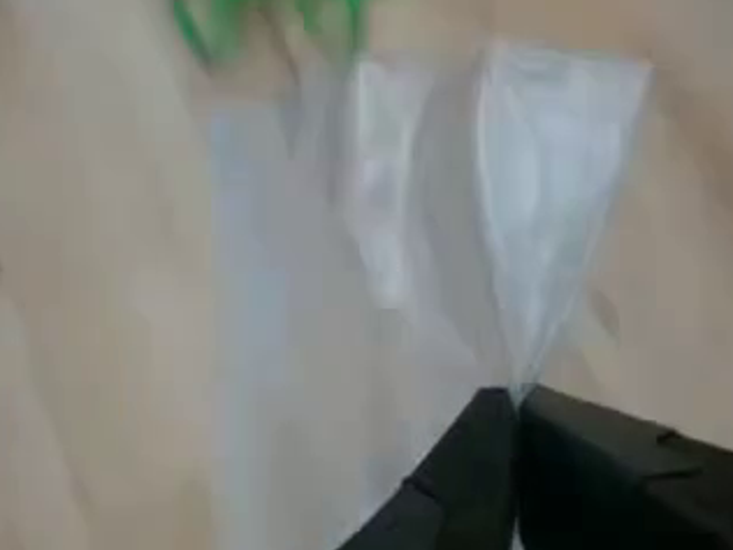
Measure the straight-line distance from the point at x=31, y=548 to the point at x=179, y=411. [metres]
around 0.064 metres
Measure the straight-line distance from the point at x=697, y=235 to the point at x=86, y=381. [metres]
around 0.224 metres
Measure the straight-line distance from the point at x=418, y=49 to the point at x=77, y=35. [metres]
around 0.149 metres
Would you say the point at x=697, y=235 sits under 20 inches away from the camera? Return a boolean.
true
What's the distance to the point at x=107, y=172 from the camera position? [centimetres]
around 30.9 centimetres
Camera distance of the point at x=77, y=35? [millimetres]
around 337 millimetres
